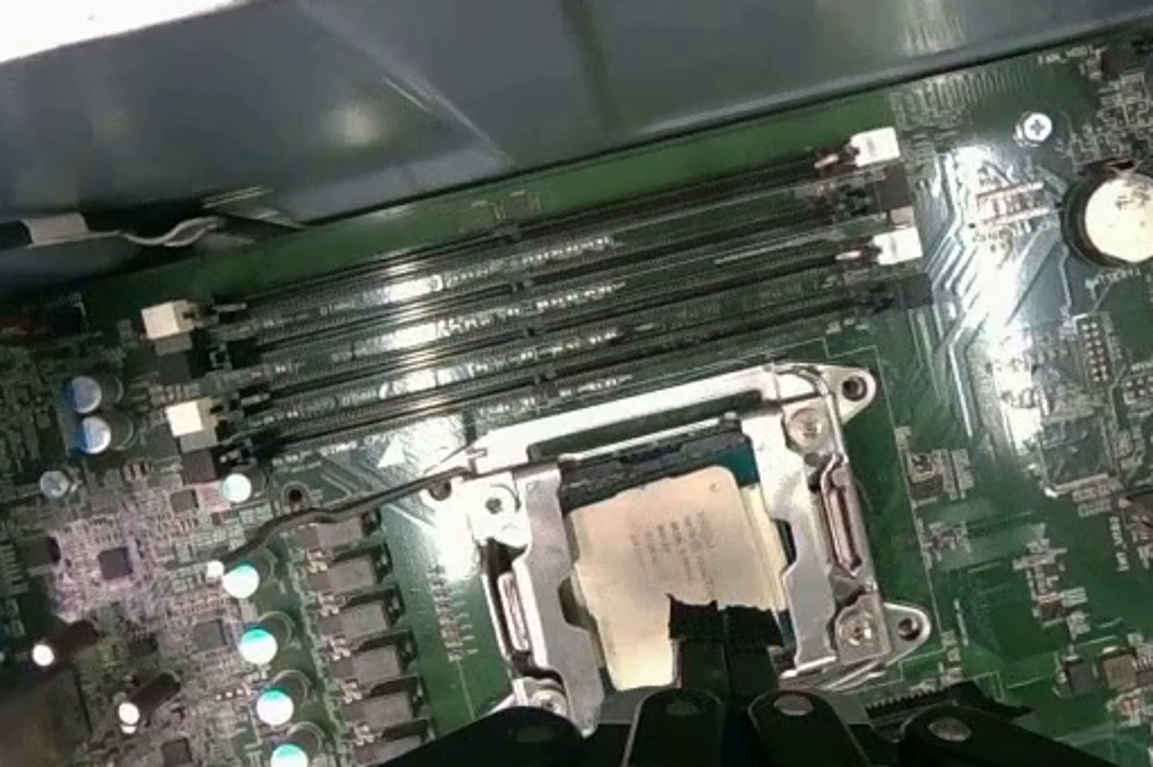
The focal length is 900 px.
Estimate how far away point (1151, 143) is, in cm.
20.0
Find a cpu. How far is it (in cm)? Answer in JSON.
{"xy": [650, 540], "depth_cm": 19.2}
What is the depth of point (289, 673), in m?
0.20
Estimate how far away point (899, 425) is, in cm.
20.1
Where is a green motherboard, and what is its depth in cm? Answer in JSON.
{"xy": [1032, 429], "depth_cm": 20.1}
